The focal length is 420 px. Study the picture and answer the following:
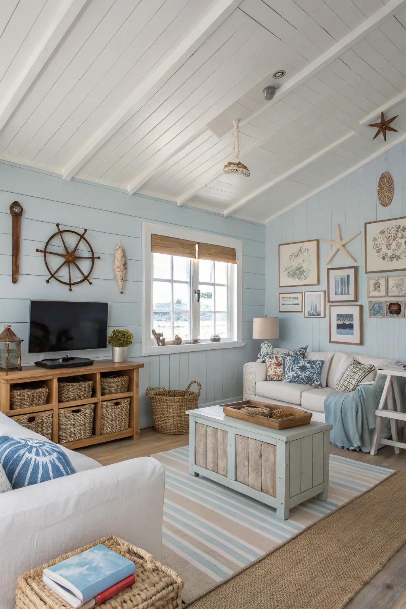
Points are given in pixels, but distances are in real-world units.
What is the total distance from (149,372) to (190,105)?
8.84 ft

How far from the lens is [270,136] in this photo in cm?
417

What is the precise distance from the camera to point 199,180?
4637 millimetres

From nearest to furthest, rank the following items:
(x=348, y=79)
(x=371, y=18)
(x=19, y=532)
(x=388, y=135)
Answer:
1. (x=19, y=532)
2. (x=371, y=18)
3. (x=348, y=79)
4. (x=388, y=135)

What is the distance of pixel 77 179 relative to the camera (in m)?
4.08

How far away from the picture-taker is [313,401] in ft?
14.0

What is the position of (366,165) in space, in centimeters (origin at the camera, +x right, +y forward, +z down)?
(193, 499, -165)

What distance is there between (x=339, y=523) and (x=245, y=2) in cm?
321

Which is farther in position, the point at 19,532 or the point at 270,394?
the point at 270,394

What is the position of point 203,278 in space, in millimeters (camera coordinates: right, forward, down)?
(7, 5320, -332)

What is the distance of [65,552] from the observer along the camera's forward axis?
1.31 m

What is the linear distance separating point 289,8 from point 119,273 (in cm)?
267

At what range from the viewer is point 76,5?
2.34 m

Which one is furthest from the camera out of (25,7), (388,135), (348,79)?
(388,135)

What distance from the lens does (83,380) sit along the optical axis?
3896mm

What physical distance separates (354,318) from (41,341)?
3466 millimetres

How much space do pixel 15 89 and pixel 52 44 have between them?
1.65ft

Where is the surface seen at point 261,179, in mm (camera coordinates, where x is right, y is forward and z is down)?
(694, 4984, -1480)

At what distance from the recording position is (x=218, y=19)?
262cm

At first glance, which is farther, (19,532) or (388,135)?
(388,135)

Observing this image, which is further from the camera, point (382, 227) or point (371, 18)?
point (382, 227)

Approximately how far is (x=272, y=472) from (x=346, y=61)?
10.5ft

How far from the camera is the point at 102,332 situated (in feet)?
13.5
